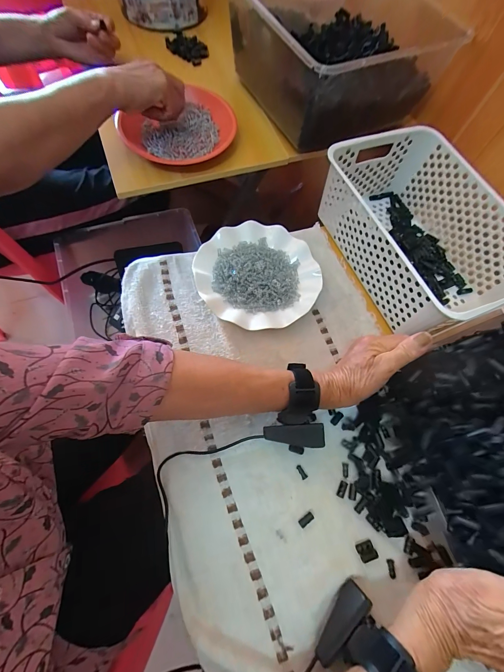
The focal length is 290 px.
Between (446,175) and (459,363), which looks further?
(446,175)

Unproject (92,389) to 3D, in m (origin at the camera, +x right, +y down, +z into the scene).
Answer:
(-0.128, 0.043, 0.233)

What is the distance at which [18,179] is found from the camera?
335 mm

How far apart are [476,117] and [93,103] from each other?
60.1cm

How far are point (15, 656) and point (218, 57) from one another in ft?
3.386

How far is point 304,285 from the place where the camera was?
44.6 cm

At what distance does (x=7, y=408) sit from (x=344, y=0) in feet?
3.034

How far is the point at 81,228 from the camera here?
63.9cm

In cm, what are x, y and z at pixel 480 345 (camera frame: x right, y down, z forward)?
(23.6, 1.0, 29.9)

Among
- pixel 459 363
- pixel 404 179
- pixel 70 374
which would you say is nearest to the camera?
pixel 70 374

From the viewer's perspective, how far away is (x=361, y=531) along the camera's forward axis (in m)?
0.335

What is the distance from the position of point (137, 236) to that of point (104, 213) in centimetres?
8.2

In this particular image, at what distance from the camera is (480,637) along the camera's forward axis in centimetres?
23.8

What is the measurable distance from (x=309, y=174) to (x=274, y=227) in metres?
0.568

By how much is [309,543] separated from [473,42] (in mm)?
762

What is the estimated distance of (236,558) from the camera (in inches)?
12.47

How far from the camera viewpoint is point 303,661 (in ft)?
0.943

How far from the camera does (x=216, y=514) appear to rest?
0.332 meters

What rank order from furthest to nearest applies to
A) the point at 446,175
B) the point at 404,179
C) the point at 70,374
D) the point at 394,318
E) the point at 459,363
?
the point at 404,179
the point at 446,175
the point at 394,318
the point at 459,363
the point at 70,374

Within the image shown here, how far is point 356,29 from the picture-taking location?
576 millimetres

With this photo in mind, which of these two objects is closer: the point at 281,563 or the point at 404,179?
the point at 281,563

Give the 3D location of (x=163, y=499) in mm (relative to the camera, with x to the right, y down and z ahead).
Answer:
(-105, 195, 346)

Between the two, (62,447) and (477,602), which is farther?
(62,447)
